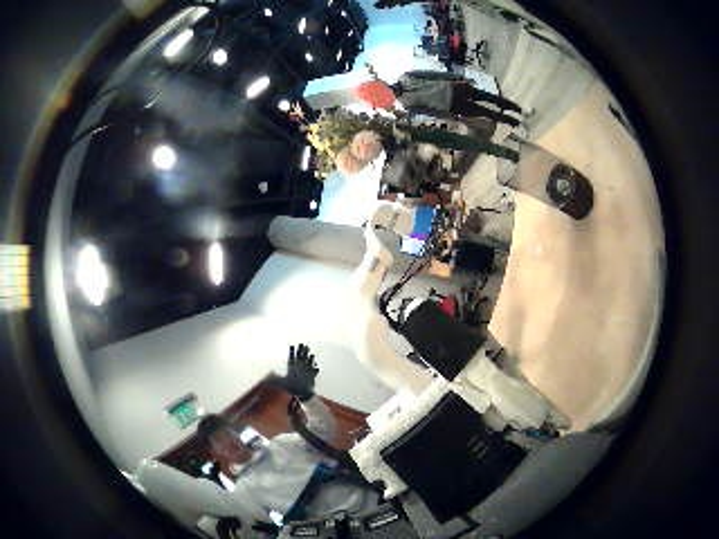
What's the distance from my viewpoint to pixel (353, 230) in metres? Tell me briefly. Close to 2.70 meters.
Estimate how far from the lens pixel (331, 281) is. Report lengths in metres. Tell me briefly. About 2.71 meters from the camera.
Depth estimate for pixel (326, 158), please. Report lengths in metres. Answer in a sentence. I'd say 0.35 meters.
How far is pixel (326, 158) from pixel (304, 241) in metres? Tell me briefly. Best guess: 2.63 meters.
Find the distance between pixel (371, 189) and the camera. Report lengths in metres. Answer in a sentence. That's 3.92 meters.
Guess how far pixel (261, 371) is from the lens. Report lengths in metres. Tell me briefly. Around 1.42 meters.
